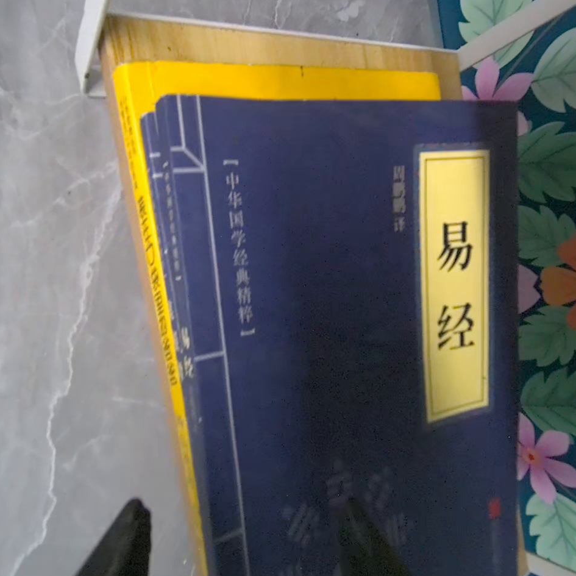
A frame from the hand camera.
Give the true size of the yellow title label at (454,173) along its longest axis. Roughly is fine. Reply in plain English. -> A ruler laid along the yellow title label at (454,173) would read about 9 cm.
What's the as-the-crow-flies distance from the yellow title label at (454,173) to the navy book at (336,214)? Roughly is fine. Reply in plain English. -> The estimated distance from the navy book at (336,214) to the yellow title label at (454,173) is 5 cm.
